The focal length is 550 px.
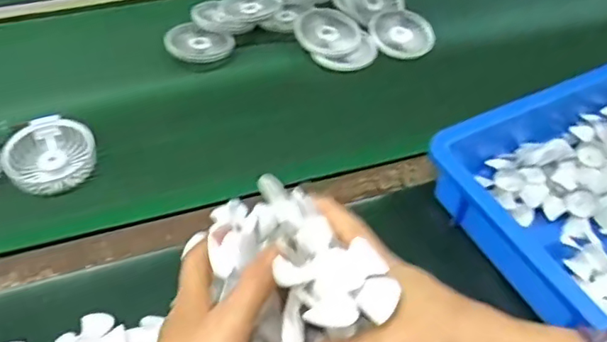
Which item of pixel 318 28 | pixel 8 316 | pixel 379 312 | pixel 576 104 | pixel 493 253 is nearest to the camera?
pixel 379 312

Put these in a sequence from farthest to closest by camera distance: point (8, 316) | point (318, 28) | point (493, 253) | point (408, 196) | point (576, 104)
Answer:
point (318, 28), point (576, 104), point (408, 196), point (493, 253), point (8, 316)

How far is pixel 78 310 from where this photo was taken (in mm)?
489

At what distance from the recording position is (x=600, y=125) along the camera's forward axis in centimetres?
63.6

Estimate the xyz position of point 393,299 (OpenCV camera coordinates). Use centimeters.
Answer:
(5.0, 7.2, 31.4)

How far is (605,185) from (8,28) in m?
0.799

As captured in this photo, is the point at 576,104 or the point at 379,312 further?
the point at 576,104

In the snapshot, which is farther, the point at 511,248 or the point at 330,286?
the point at 511,248

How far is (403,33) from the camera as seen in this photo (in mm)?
802

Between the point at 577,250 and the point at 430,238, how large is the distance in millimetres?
137

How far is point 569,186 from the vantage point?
0.591 m

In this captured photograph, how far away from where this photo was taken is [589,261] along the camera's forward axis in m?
0.539

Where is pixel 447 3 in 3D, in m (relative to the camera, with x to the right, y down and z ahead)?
(0.247, -0.288, 0.962)

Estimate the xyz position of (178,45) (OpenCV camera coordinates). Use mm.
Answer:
(-173, -174, 758)

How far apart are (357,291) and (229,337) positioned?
7.8 centimetres

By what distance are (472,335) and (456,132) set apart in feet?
0.970

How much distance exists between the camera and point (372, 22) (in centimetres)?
80.8

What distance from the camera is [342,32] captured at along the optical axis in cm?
77.8

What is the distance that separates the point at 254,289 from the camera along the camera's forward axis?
1.082 ft

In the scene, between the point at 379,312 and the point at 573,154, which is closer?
the point at 379,312

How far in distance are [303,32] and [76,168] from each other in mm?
354

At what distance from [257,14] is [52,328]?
50.6 cm

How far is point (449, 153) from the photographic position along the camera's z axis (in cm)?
54.2
